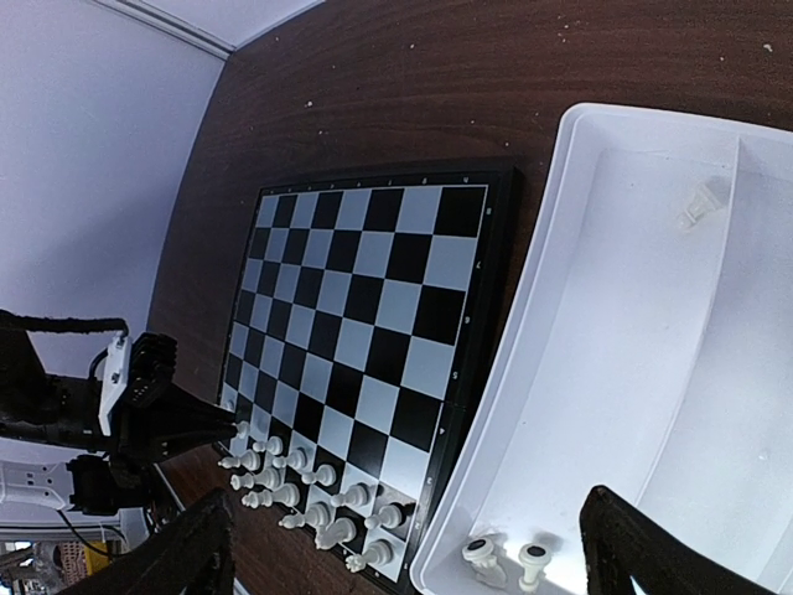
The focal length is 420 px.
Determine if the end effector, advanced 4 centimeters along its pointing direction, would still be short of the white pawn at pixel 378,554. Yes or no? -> yes
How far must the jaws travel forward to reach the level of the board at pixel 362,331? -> 0.185 meters from the fingertips.
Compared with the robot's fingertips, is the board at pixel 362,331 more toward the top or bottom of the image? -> The board at pixel 362,331 is nearer the top of the image than the robot's fingertips.
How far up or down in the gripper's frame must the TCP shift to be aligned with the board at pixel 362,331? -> The up/down offset of the board at pixel 362,331 from the tool axis, in the gripper's frame, is 0.049 meters down.
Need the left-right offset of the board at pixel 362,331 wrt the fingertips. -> Roughly 0.030 meters left for the board at pixel 362,331.
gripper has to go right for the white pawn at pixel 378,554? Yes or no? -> no
